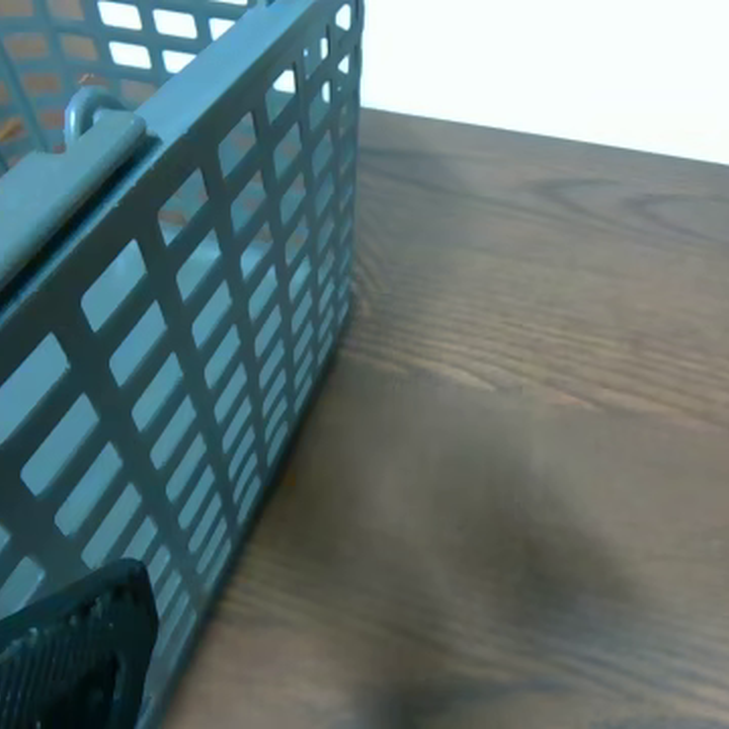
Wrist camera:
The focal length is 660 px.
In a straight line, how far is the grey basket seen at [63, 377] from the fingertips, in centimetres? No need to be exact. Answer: ~11 centimeters
